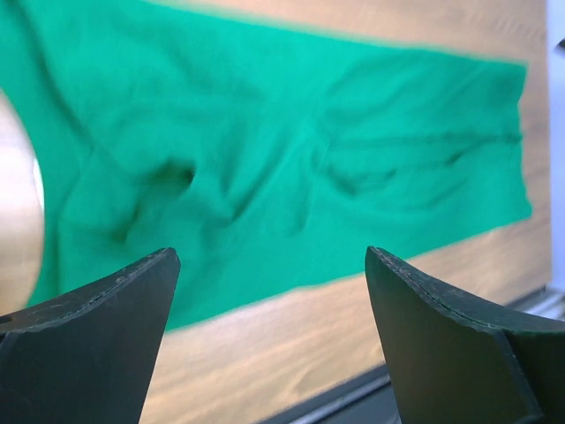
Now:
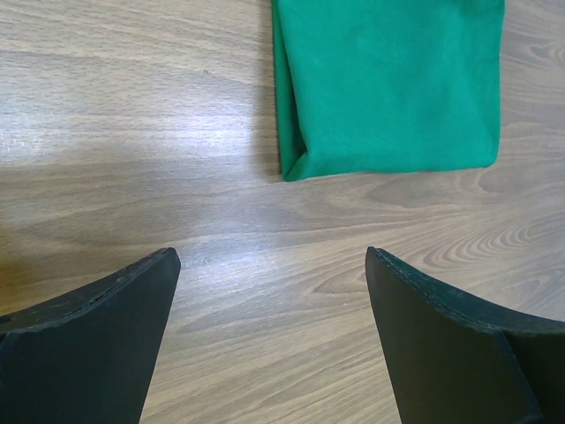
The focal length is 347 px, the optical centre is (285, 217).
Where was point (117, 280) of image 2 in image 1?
on the gripper
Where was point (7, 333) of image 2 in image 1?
on the gripper
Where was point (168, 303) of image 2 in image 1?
on the gripper
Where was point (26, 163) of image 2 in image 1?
out of view
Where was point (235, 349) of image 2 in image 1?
hidden
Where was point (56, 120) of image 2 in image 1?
out of view
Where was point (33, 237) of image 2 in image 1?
out of view
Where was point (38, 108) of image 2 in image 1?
out of view
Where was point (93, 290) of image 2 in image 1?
on the gripper
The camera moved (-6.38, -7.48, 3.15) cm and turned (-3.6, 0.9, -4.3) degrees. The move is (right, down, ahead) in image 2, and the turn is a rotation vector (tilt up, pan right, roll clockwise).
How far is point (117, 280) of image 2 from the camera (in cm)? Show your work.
Same point in image 1: it moves with the camera, so can't triangulate
Estimated depth ≈ 10.4 cm
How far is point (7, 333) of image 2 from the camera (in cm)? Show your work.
Same point in image 1: it moves with the camera, so can't triangulate
Estimated depth ≈ 6.1 cm
